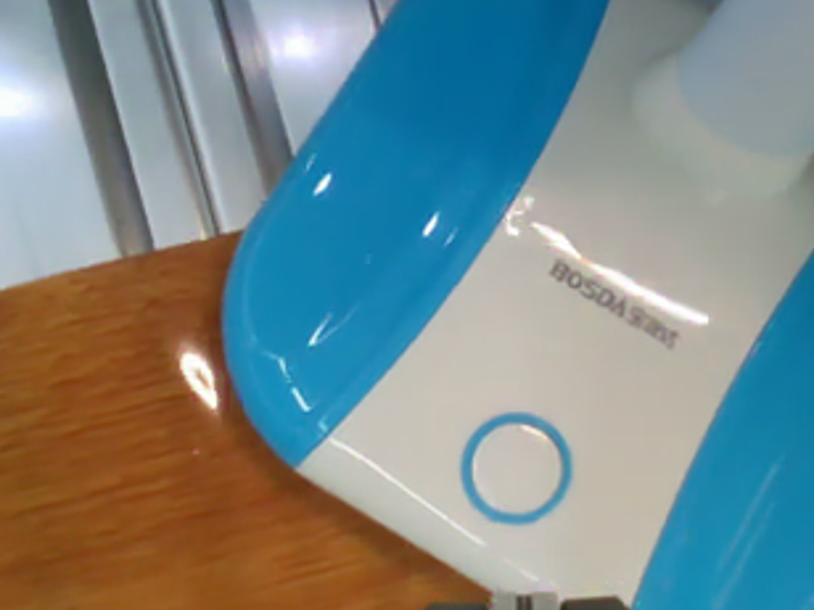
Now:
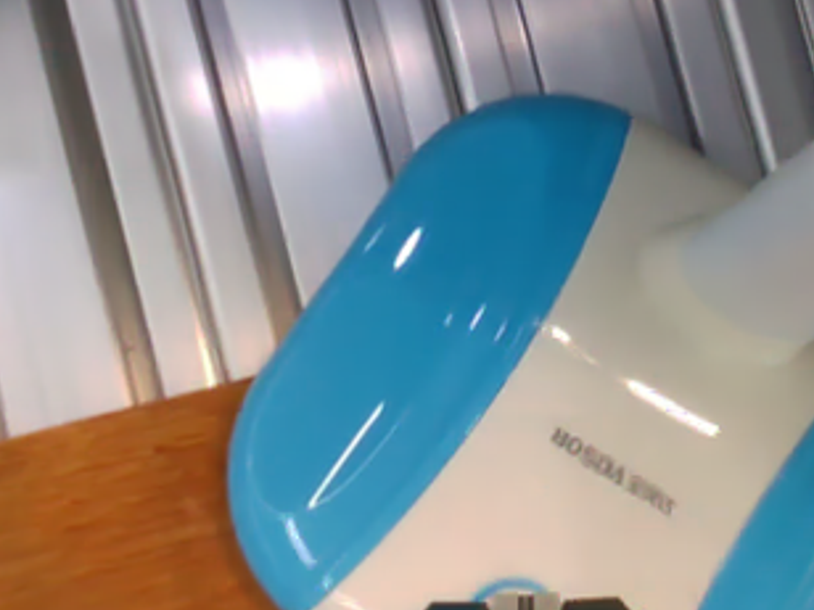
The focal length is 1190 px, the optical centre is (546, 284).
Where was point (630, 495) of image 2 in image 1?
[631, 327]
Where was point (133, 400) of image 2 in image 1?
[122, 253]
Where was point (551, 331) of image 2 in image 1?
[546, 169]
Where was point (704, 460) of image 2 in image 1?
[703, 294]
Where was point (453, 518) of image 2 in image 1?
[452, 356]
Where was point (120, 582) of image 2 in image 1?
[113, 438]
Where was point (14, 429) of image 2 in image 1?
[1, 284]
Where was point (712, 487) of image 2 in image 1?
[711, 320]
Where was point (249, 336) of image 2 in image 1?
[238, 192]
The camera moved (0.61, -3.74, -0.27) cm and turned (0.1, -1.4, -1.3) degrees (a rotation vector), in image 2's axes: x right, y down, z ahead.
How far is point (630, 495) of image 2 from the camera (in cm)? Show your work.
Same point in image 1: (631, 327)
Lens distortion: small
Corrected for the turn = (631, 327) rotated by (-0.1, 1.4, 1.3) degrees = (659, 331)
Disparity in y = 331 - 495 = -164 px
Pixels from centre = 331 - 284 = 47 px
Depth = (focal length × move down - pixels from centre × move ahead) / disparity = (1190 × (-3.74) - 47 × (-0.27)) / (-164) = (-4450.6 - (-12.69)) / (-164) = -4437.91 / (-164) = 27.1 cm
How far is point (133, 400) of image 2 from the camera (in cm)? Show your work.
Same point in image 1: (122, 253)
Lens distortion: small
Corrected for the turn = (122, 253) rotated by (-0.1, 1.4, 1.3) degrees = (155, 246)
Disparity in y = 246 - 400 = -154 px
Pixels from centre = 246 - 284 = -38 px
Depth = (focal length × move down - pixels from centre × move ahead) / disparity = (1190 × (-3.74) - (-38) × (-0.27)) / (-154) = (-4450.6 - 10.26) / (-154) = -4460.86 / (-154) = 29.0 cm
